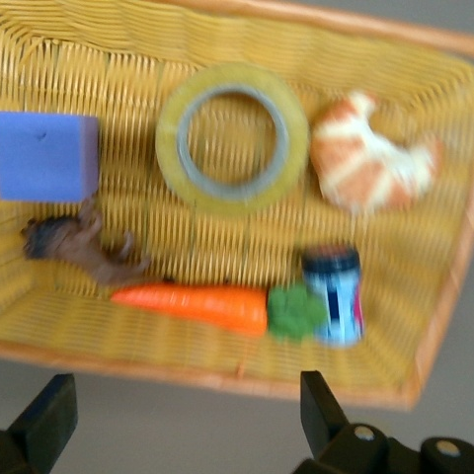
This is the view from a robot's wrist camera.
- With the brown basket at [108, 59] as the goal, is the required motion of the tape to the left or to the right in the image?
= left
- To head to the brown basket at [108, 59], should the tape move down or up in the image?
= up
